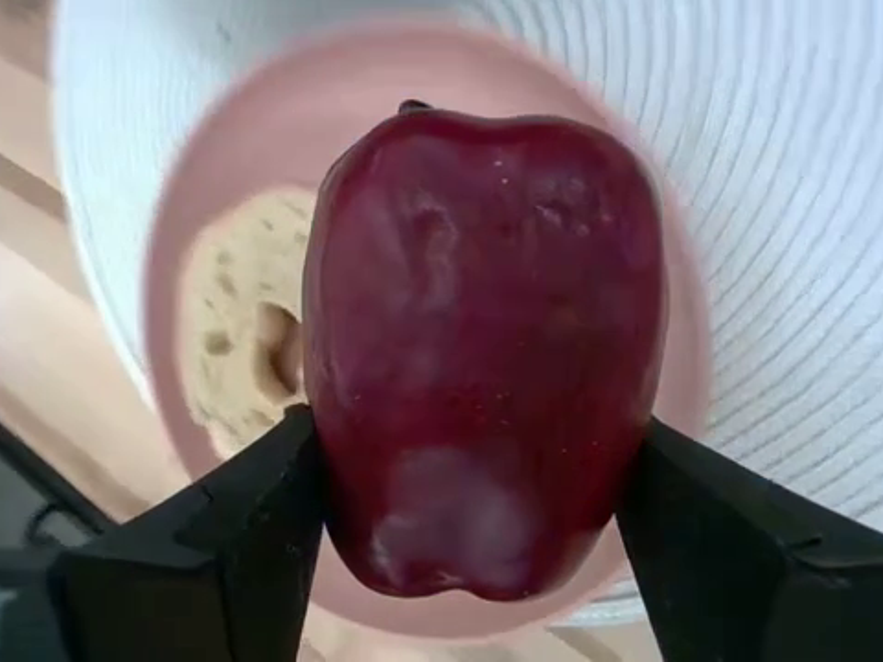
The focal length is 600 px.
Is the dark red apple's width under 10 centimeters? Yes.
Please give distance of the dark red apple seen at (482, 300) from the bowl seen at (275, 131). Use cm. 15.3 centimeters.
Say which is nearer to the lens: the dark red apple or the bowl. The dark red apple.
